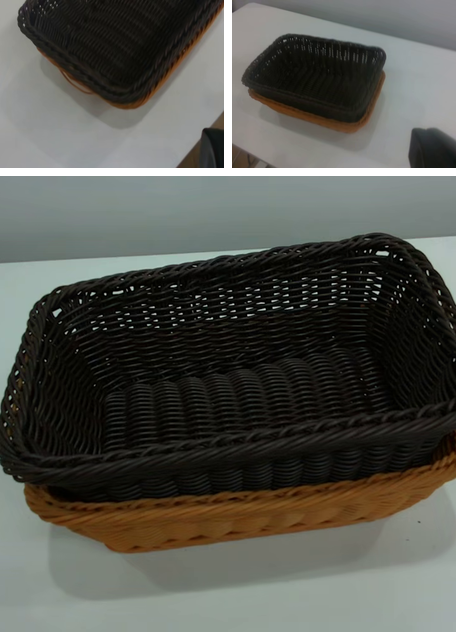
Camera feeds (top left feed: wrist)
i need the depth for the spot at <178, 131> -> Roughly 43.5 centimetres
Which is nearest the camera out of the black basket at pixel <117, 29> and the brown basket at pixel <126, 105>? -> The brown basket
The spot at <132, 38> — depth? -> Roughly 44.3 centimetres
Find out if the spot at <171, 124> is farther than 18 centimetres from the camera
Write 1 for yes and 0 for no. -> 1
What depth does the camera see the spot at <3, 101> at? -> Roughly 46.3 centimetres
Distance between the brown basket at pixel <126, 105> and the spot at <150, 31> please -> Roughly 16.1 centimetres
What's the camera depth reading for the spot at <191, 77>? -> Roughly 46.7 centimetres
